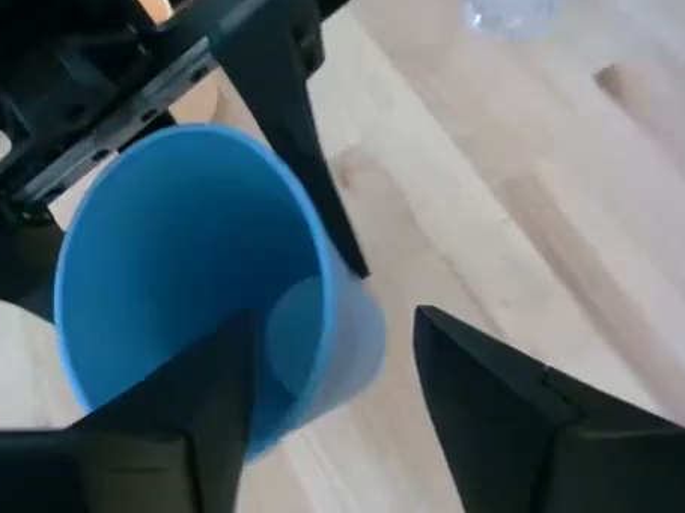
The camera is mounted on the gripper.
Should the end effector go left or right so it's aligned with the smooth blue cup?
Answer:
It's left for the smooth blue cup.
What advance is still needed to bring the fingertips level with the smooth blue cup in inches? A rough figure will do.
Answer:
2 inches in the pointing direction.
